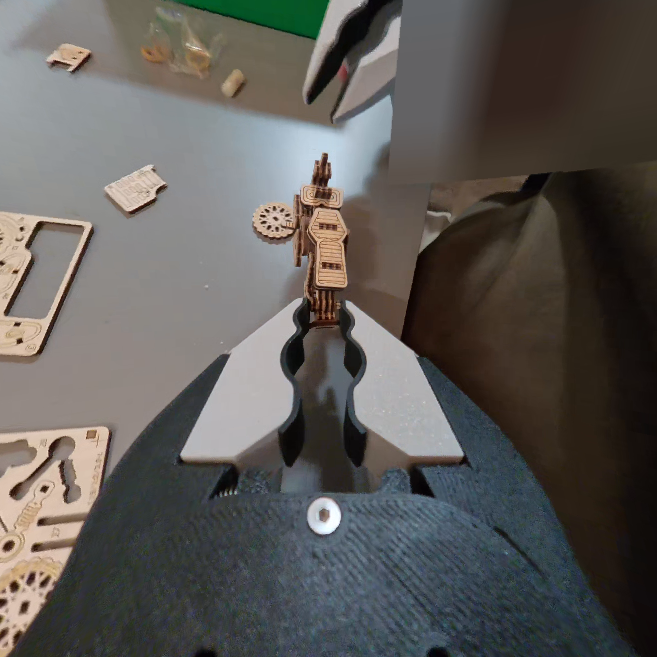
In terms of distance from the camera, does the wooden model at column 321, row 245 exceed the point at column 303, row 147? no
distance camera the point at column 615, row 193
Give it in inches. 5.6in
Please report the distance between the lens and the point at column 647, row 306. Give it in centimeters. 12.1cm
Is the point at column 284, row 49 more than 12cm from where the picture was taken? yes
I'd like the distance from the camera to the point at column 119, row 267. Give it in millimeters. 177mm
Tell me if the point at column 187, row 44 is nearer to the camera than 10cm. no
